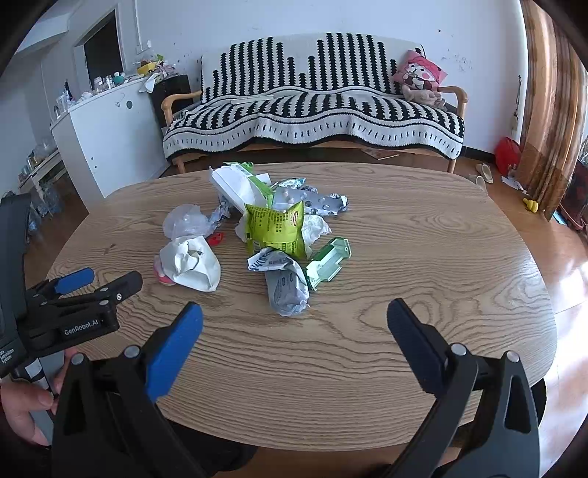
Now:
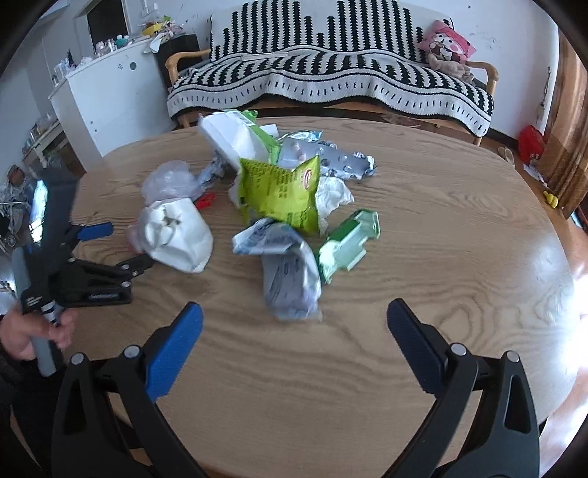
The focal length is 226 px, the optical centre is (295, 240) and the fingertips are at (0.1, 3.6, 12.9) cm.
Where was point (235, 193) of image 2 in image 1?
[241, 230]
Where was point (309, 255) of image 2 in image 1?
[299, 270]
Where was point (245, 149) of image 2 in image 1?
[247, 196]
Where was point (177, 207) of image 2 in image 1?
[198, 242]
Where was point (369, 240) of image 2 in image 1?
[344, 259]
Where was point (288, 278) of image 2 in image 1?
[286, 287]
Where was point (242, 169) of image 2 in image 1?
[247, 212]
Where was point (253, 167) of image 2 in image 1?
[256, 211]
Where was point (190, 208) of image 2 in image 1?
[204, 242]
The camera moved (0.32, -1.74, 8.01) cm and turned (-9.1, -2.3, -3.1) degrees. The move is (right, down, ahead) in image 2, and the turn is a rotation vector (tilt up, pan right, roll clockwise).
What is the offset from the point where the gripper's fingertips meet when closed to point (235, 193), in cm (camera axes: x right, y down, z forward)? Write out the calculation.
Same point in image 1: (241, 230)
Lens distortion: too large to triangulate
Estimated depth ≈ 26.1 cm
Right of the camera ≈ -7.2 cm
Down from the camera ≈ -5.6 cm
From the fingertips = (right, down, depth) - fingertips = (-7.2, -5.6, 26.1) - (0.1, 3.6, 12.9) = (-7.3, -9.2, 13.2) cm
Between the fingers? no
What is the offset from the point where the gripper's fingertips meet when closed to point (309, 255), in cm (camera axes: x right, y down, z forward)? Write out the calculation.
Same point in image 1: (299, 270)
Lens distortion: small
With the camera's turn undone = (299, 270) rotated by (9.1, 2.3, 3.1) degrees = (307, 234)
Disparity in y = 234 - 255 = -21 px
Pixels from centre = 234 - 240 = -6 px
Depth = (focal length × move down - pixels from centre × move ahead) / disparity = (226 × (-1.74) - (-6) × 8.01) / (-21) = (-393.24 - (-48.06)) / (-21) = -345.18 / (-21) = 16.4 cm
Right of the camera = (x - centre x) × depth / focal length = (309 - 295) × 16.4 / 226 = 1.0 cm
Down from the camera = (y - centre y) × depth / focal length = (255 - 240) × 16.4 / 226 = 1.1 cm
From the fingertips = (right, down, depth) - fingertips = (1.0, 1.1, 16.4) - (0.1, 3.6, 12.9) = (0.9, -2.5, 3.5) cm
Between the fingers? no
